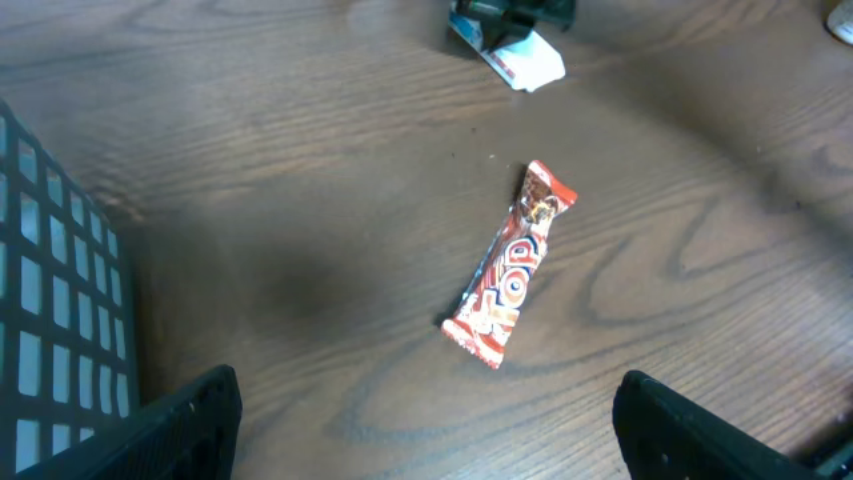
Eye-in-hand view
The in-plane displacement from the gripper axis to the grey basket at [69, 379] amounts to 16.9 centimetres to the left and 7.5 centimetres down.
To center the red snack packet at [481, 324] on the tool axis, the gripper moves 4.1 centimetres to the right and 13.7 centimetres down.
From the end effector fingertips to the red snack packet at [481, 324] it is 25.1 centimetres.
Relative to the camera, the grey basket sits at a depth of 20.2 centimetres.
